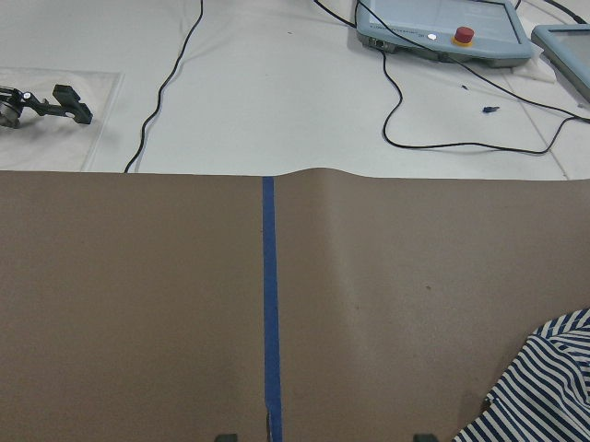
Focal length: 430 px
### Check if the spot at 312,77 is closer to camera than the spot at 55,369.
no

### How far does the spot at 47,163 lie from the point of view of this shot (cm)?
Roughly 51.8 centimeters.

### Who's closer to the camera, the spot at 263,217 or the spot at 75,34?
The spot at 263,217 is closer.

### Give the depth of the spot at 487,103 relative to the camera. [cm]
Estimated at 67.8 centimeters.

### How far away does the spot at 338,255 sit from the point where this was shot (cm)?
Depth: 34.1 centimeters.

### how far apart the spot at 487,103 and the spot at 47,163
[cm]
About 63.5 centimeters.

